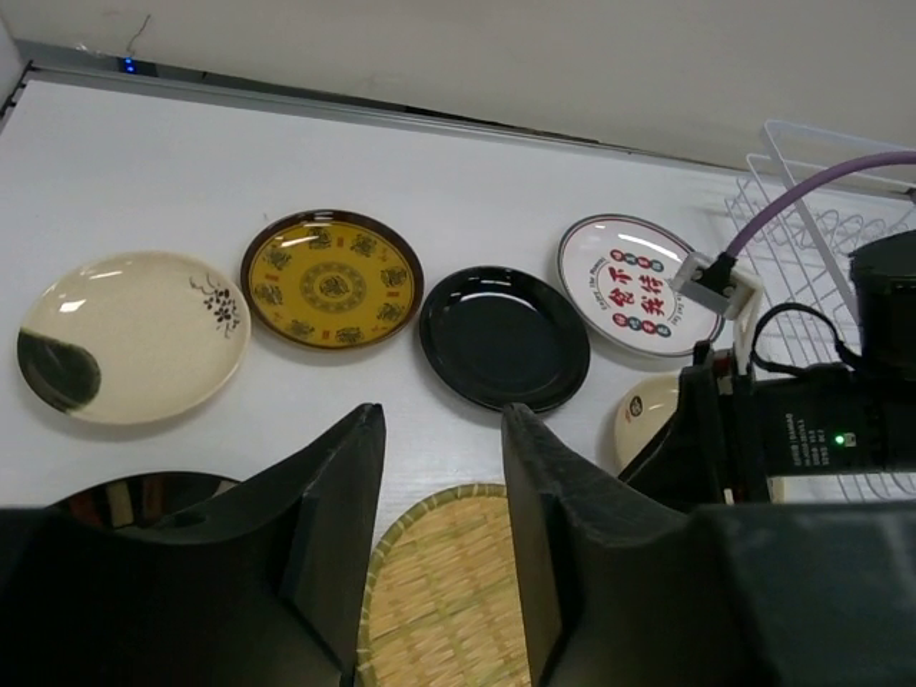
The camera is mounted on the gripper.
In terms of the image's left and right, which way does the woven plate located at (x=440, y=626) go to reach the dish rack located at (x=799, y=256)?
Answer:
Right.
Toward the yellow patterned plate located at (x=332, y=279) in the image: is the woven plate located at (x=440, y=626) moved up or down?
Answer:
Up.
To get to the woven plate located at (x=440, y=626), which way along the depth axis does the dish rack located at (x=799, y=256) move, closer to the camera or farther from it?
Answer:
Closer.
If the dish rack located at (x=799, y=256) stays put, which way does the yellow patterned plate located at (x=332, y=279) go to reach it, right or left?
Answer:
Right.
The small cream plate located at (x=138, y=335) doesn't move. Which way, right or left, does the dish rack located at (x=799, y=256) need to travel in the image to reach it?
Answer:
Left.
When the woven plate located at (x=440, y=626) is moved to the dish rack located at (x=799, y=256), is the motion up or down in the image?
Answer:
Up.
